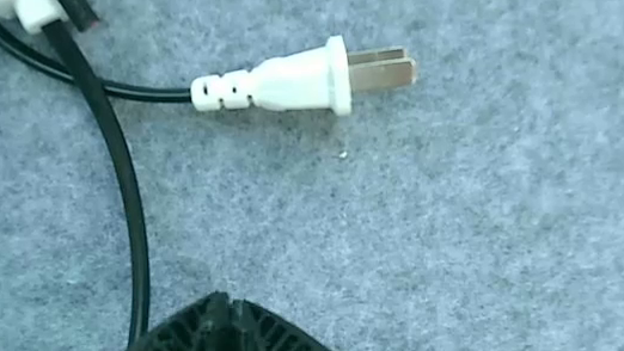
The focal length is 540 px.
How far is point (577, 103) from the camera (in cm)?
15.0
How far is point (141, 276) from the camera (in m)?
0.141
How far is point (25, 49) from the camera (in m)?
0.143
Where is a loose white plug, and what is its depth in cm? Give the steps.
Location: (293, 81)
Edge pixels: (226, 72), (415, 77)
Apparent size = √((415 − 226)² + (77 − 72)²) = 189 px
Actual size ≈ 4.7 cm
Depth = focal length × actual size / apparent size = 540 × 4.7 / 189 = 13.4 cm
